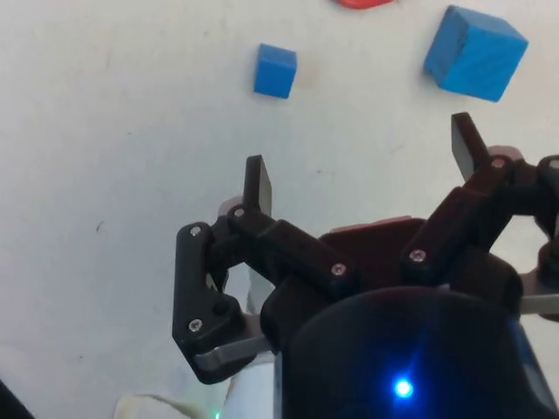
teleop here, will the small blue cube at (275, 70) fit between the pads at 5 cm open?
Yep.
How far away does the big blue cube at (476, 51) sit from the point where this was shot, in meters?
Approximately 0.383 m.
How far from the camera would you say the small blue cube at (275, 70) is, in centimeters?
Approximately 40.7 cm.
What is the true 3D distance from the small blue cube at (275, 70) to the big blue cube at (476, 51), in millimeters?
Approximately 146 mm.
